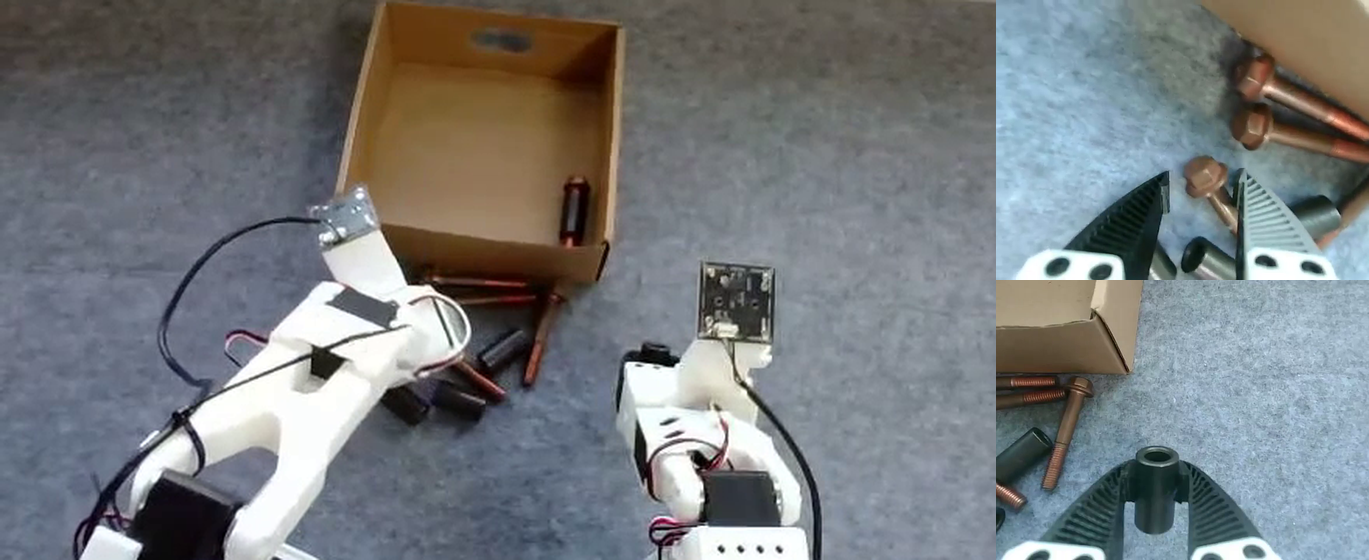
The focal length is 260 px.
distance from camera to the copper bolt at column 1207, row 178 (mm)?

Around 106 mm

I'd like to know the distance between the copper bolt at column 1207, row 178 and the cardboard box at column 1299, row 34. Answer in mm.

Around 60 mm

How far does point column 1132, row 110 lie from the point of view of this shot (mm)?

Around 102 mm

